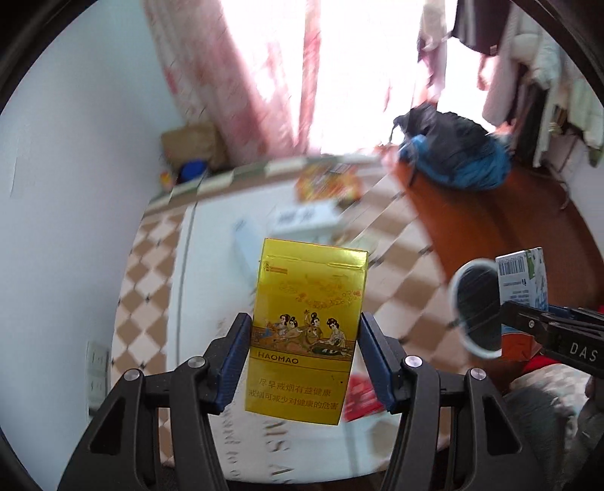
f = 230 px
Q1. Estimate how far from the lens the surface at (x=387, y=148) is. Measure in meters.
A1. 1.161

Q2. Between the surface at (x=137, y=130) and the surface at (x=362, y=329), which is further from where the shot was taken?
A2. surface at (x=137, y=130)

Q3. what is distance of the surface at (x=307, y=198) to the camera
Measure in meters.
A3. 0.385

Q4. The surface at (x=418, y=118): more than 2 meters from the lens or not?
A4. No.

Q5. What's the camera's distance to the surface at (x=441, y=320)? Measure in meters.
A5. 0.266

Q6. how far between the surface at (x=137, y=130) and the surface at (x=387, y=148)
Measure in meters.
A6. 1.303

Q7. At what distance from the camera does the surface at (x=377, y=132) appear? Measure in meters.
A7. 1.090

